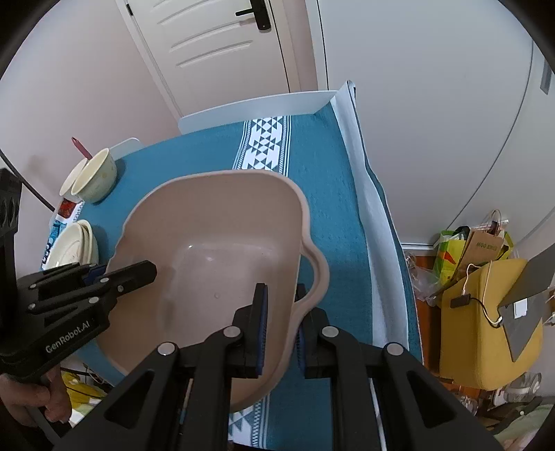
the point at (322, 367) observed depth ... 0.064 meters
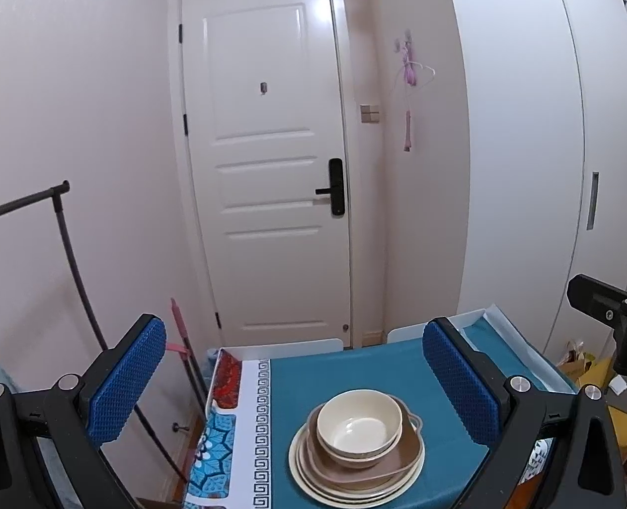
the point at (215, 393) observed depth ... 0.544 meters
